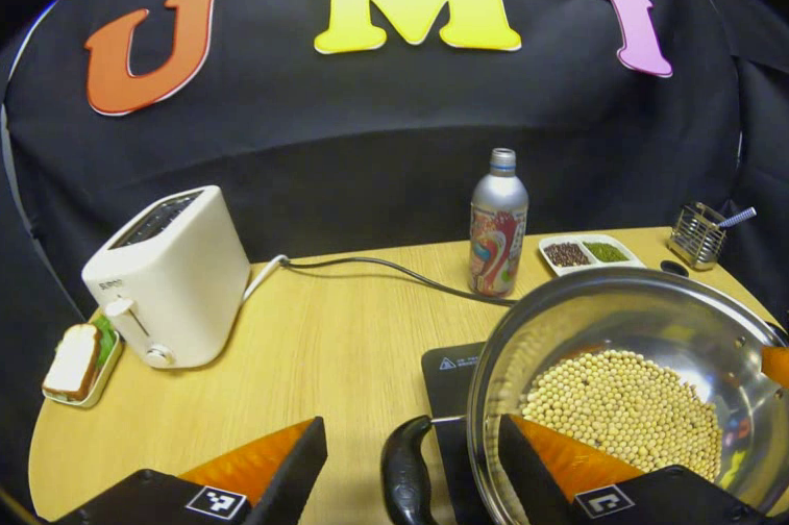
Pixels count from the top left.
(1) Which of the two, the white toaster at (172, 274) or the round wooden table at (319, 343), is further from the camera?
Solution: The round wooden table
(2) open gripper how much for the metal bottle at (497, 224)? No need to be exact.
Solution: About 6 centimeters
(3) How far into the scene is the black induction cooktop at (451, 376), counting from the camera? No need to be exact.
Solution: About 24 centimeters
(4) From where this photo was taken, how far away is the steel pot at (693, 322)? No need to be exact.
Solution: About 20 centimeters
